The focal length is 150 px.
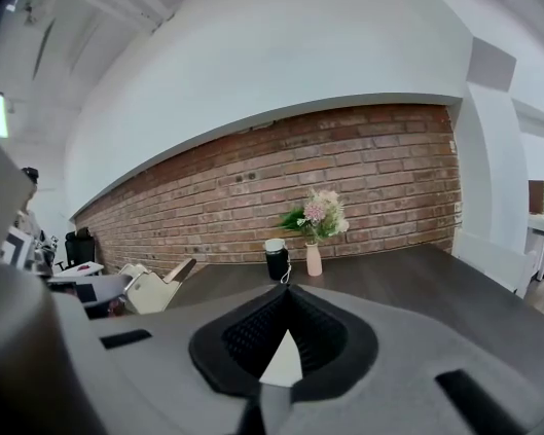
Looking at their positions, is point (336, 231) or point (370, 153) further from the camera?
point (370, 153)

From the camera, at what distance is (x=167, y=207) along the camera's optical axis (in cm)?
95.2

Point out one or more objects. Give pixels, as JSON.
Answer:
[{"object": "white container", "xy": [284, 361]}]

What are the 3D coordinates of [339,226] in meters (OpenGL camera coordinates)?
(0.211, -0.031, -0.456)

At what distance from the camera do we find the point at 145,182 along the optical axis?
0.996 meters

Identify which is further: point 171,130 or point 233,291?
point 171,130

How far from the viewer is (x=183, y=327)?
0.166ft

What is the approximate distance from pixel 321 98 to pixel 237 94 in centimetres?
35.9

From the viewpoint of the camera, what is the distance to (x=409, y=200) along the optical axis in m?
0.544

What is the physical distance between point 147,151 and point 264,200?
78.2 cm

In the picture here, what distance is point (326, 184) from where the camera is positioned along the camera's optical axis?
0.648 metres

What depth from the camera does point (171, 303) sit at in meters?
0.522

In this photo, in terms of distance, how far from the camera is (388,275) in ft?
1.451

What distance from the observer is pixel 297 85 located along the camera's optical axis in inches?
18.86

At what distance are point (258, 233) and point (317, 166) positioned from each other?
17.01 inches

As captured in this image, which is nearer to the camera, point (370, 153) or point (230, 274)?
point (370, 153)

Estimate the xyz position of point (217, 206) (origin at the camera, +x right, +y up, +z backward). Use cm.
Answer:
(-29.7, 5.9, -82.6)

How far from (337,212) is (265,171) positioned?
411 mm
